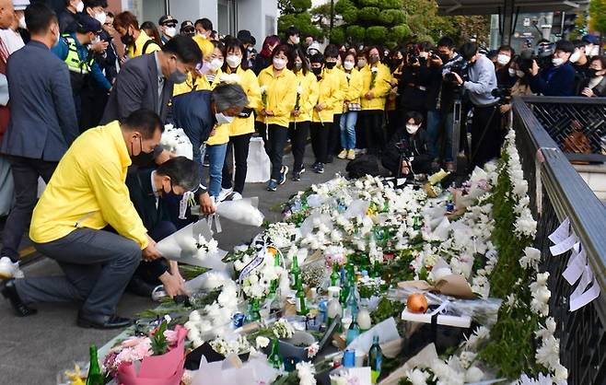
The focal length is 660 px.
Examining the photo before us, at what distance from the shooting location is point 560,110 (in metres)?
8.84

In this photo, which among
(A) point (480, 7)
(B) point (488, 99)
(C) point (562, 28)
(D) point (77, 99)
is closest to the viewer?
(D) point (77, 99)

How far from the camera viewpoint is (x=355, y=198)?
723cm

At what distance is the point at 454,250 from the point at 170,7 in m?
10.2

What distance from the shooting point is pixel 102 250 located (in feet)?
13.4

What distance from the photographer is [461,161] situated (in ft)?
33.7

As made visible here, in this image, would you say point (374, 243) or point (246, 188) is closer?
point (374, 243)

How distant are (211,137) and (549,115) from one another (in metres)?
4.72

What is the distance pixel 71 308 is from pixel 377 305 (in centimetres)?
211

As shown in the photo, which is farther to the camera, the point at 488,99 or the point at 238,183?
the point at 488,99

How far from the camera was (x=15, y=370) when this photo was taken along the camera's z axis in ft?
12.0

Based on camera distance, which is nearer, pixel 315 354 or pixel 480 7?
pixel 315 354

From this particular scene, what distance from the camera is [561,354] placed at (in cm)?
260

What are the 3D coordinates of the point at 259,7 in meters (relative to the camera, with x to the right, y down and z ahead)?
(-1.11, -4.67, 16.62)

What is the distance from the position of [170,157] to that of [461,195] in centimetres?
319

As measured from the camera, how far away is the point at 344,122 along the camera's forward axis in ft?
34.9

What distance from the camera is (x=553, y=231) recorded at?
3074 millimetres

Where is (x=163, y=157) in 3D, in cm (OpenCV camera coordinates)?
(-108, -27, 509)

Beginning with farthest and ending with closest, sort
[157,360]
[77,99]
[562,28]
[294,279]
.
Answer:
1. [562,28]
2. [77,99]
3. [294,279]
4. [157,360]

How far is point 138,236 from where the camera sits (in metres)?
4.20

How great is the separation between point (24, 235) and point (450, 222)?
3.82 meters

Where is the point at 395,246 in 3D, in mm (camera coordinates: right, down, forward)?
(771, 449, 5477)

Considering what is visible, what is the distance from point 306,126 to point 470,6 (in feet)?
27.0
